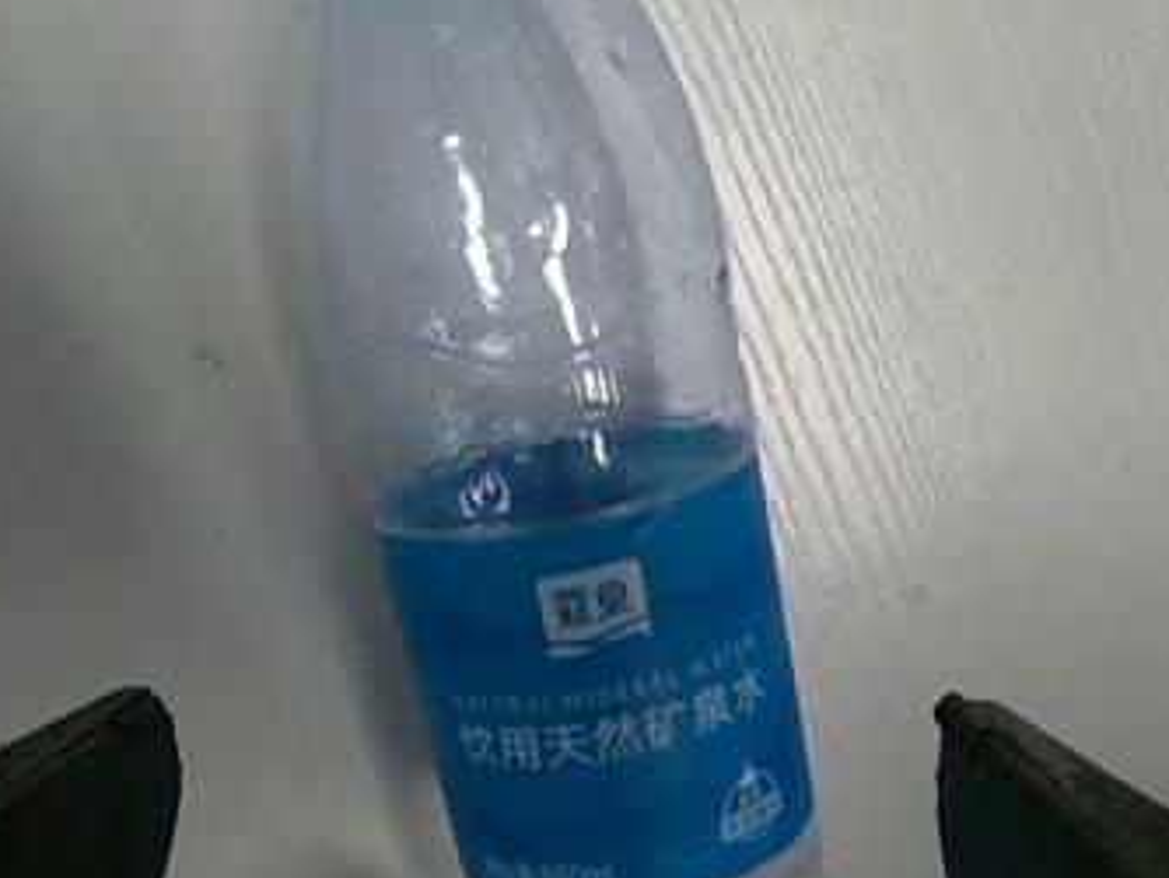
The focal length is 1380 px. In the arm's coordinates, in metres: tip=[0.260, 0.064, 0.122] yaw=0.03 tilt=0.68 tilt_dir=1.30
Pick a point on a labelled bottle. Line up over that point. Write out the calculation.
Labelled bottle: at (523, 243)
Spot straight below the gripper: (481, 600)
Gap right in the picture ≈ 0.008 m
Gap up in the picture ≈ 0.050 m
Picture right, in the arm's axes = (cos(yaw), sin(yaw)) = (cos(0.03), sin(0.03)) = (1.000, 0.030)
Picture up, in the arm's axes = (-sin(yaw), cos(yaw)) = (-0.030, 1.000)
Move = gap right · picture right + gap up · picture up = 0.008 · (1.000, 0.030) + 0.050 · (-0.030, 1.000) = (0.007, 0.050) m
New position = tip + move = (0.260, 0.064) + (0.007, 0.050) = (0.267, 0.114) m
Distance to move = √(0.007² + 0.050²) = 0.050 m
Lined up to begin with (within 0.02 m)? 0.050 ≥ 0.02, so no
